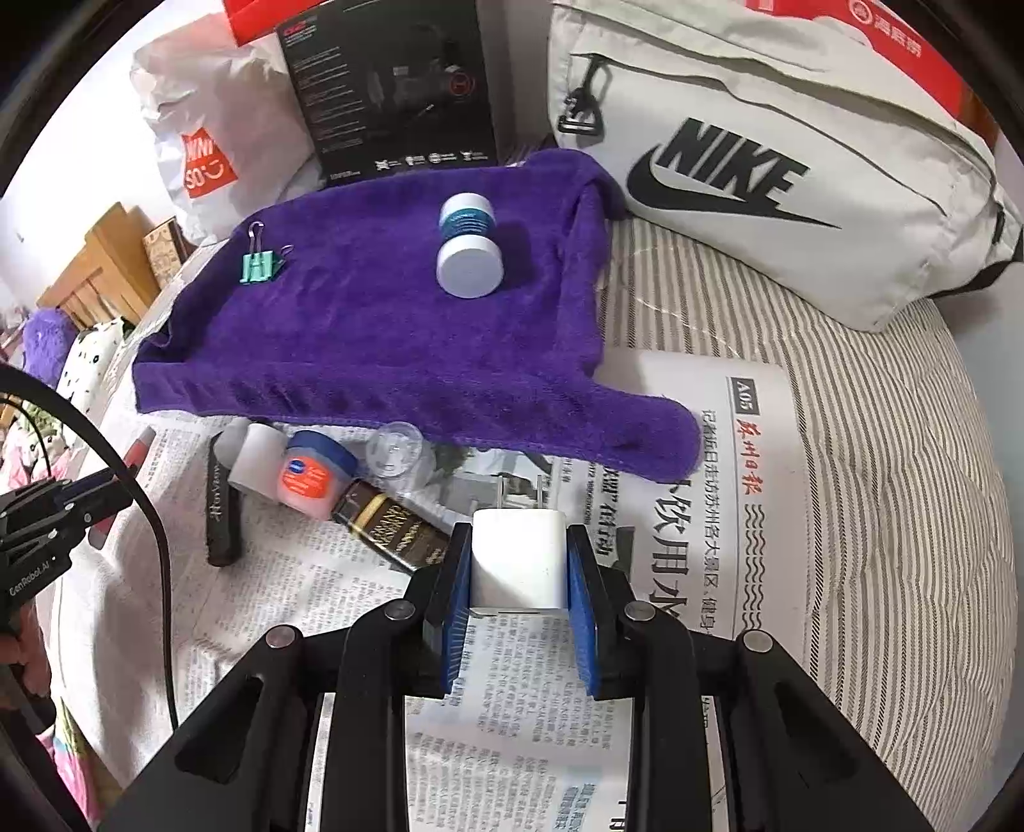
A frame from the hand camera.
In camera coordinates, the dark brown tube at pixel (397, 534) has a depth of 14.8 cm.
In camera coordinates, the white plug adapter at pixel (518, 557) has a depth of 10.0 cm.
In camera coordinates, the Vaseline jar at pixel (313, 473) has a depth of 15.4 cm.
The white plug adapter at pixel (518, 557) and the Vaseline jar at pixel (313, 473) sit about 10.6 cm from each other.
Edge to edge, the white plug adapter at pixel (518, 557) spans 2.5 cm.
